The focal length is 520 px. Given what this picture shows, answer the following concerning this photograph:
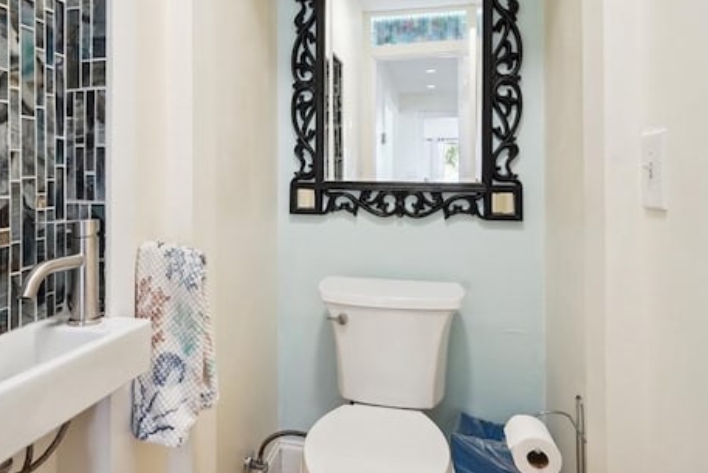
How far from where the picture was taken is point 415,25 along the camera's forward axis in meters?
1.79

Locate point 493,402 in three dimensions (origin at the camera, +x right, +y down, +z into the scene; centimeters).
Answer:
(47, 56, 185)

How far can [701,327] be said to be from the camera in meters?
0.82

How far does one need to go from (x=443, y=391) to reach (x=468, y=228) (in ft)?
1.77

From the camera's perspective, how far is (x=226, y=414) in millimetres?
1430

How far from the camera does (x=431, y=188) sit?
1799 mm

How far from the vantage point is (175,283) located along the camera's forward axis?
3.47 feet

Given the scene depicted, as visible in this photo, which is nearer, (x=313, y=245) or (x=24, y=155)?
(x=24, y=155)

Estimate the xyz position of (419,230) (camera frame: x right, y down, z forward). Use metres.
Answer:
(0.22, -0.02, 1.83)

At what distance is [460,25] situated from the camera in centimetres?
176

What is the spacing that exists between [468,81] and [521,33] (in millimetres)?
220

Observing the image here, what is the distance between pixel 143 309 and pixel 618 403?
951 millimetres

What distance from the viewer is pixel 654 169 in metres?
0.94

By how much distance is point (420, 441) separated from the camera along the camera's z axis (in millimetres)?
1398

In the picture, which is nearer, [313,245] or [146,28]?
[146,28]

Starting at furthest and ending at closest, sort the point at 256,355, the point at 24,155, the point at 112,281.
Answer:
the point at 256,355, the point at 112,281, the point at 24,155

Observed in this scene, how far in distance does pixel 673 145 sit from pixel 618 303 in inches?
12.5

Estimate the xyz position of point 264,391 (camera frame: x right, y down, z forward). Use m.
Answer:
(-0.31, 0.53, 1.78)

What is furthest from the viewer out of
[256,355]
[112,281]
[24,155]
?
[256,355]

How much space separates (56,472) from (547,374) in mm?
1434

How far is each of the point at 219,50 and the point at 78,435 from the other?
3.14 ft

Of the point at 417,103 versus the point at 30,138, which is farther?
the point at 417,103

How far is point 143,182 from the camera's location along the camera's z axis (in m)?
1.06
